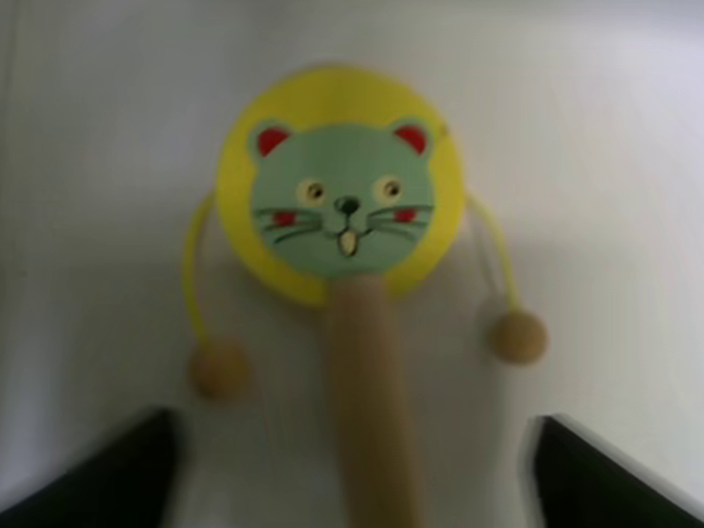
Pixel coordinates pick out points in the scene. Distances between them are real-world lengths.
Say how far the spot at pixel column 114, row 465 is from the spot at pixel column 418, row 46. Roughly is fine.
About 10 cm
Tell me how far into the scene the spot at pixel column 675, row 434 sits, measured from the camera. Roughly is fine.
About 11 cm
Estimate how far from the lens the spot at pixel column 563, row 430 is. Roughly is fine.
About 9 cm
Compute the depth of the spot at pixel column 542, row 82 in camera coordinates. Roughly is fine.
About 12 cm
